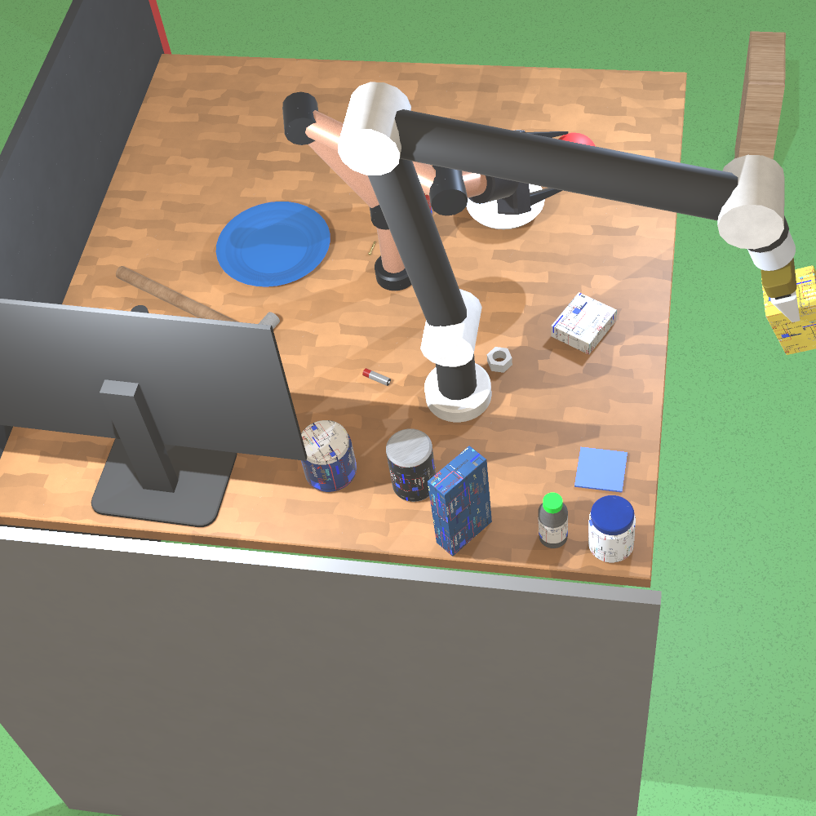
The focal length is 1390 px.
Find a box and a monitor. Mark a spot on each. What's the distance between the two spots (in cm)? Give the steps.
Box: pixel (583, 323), depth ≈ 242.1 cm
Monitor: pixel (149, 400), depth ≈ 214.8 cm
Difference across the image ≈ 71.9 cm
Depth difference = 242.1 − 214.8 = 27.3 cm
Straight-line distance = √(difference across the image² + depth difference²) = √(71.9² + 27.3²) = 76.9 cm
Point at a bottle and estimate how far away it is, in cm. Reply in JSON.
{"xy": [552, 521], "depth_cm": 213.7}
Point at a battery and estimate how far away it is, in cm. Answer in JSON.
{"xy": [376, 377], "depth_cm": 241.6}
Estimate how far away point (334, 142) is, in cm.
220.4
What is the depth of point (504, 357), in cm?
242.4
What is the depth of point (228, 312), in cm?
255.4
